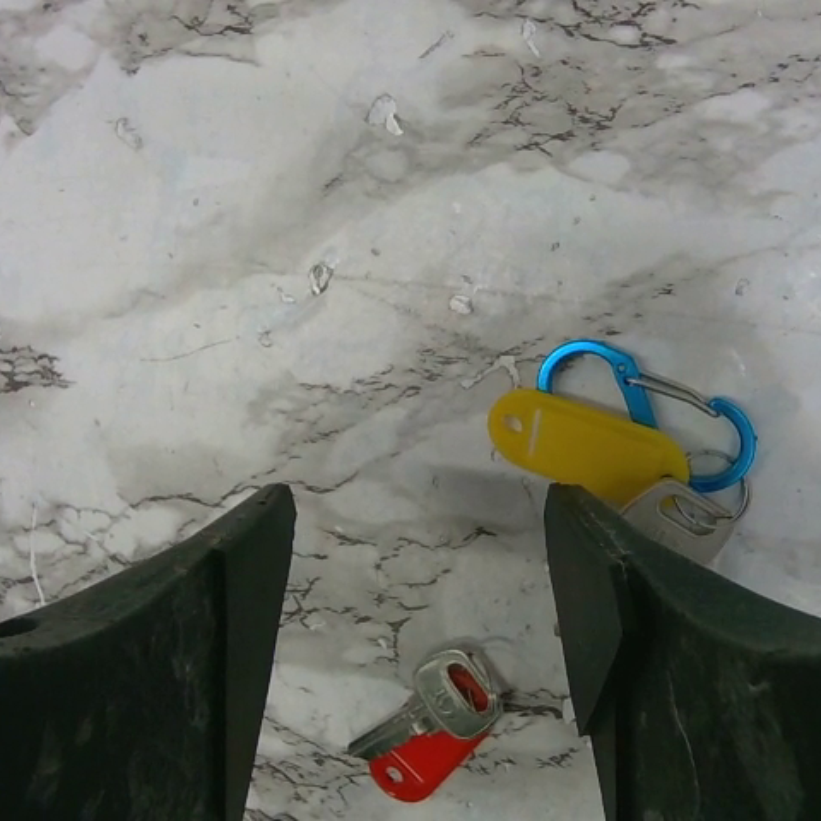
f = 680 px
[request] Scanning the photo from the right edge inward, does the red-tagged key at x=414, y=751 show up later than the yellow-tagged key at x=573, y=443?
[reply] Yes
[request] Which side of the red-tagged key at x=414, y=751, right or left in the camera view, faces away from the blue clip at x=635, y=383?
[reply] Left
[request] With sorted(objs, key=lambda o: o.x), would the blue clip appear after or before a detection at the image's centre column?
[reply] After
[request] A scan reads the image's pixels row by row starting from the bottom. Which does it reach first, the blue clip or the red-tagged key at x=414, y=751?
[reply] The red-tagged key
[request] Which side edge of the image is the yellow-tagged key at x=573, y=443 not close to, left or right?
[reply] Left
